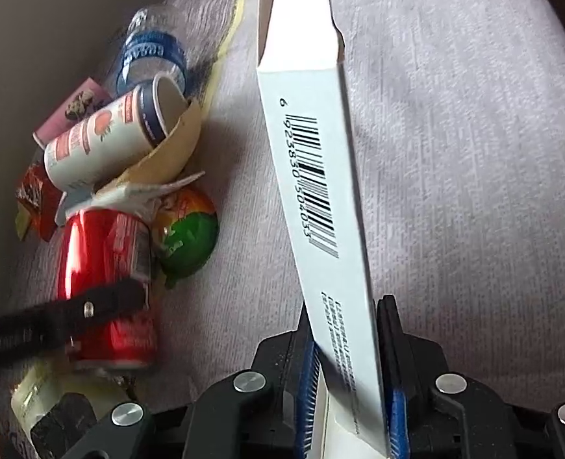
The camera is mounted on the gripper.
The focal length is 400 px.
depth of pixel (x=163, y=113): 238 millimeters
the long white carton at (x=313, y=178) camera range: 73 millimeters
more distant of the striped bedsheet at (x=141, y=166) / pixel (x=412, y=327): Not visible
